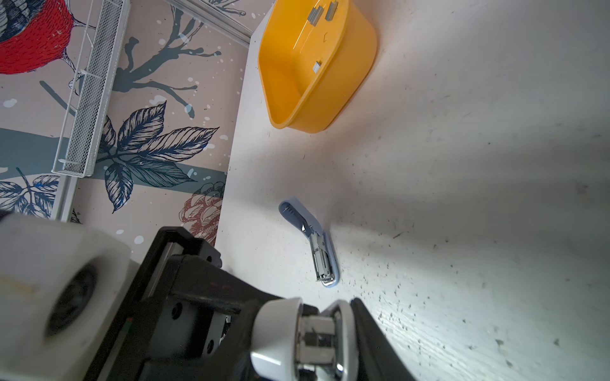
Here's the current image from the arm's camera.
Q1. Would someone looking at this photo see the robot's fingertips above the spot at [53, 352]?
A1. yes

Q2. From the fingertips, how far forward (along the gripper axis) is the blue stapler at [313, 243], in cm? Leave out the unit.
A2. 14.3

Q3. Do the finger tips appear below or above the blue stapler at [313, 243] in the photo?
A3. below

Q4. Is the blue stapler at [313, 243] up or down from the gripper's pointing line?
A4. down

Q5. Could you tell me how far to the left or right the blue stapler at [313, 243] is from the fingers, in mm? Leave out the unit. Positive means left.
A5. -14

